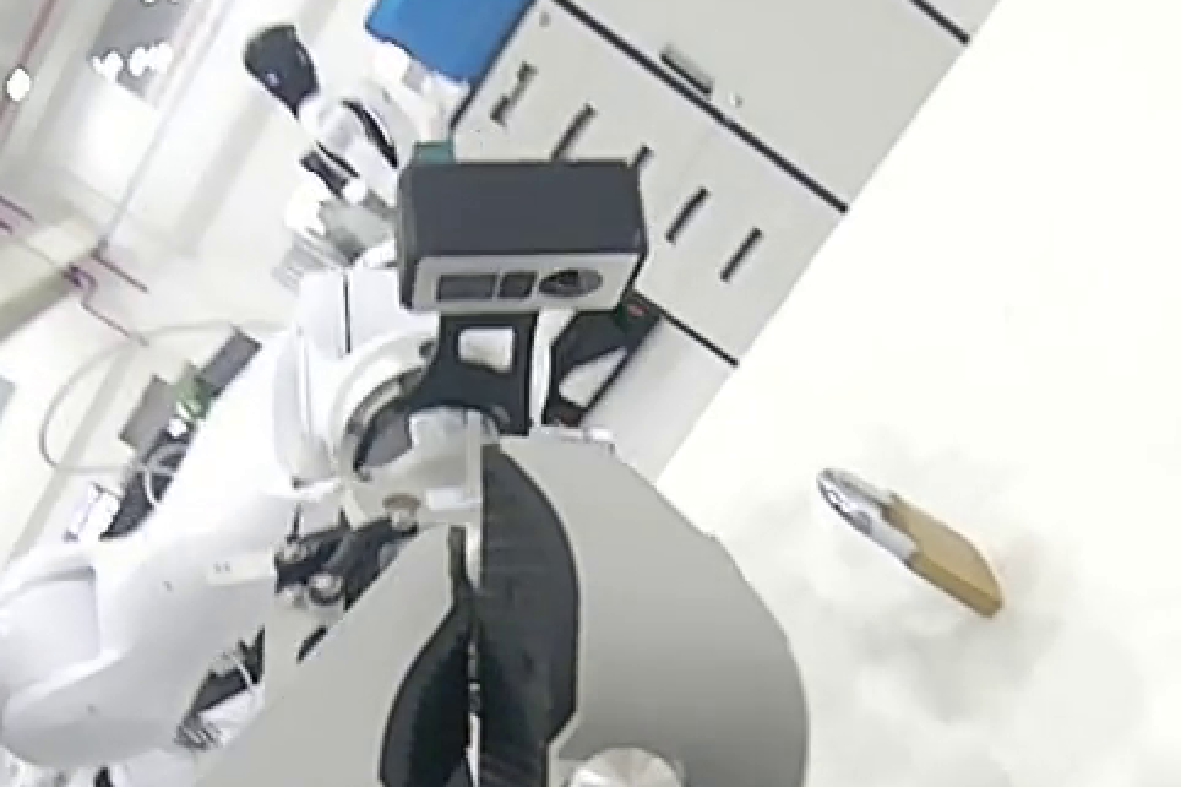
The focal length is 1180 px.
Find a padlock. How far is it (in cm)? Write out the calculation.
Location: (917, 547)
Edge pixels: (822, 474), (1003, 600)
Size in the image = √((1003 - 822)² + (600 - 474)²) = 221 px
Real size ≈ 6.7 cm
Depth = focal length × real size / size in the image = 1180 × 6.7 / 221 = 35.8 cm
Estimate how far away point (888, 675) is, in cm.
40.3
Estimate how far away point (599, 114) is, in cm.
238.2
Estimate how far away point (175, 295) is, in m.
6.431
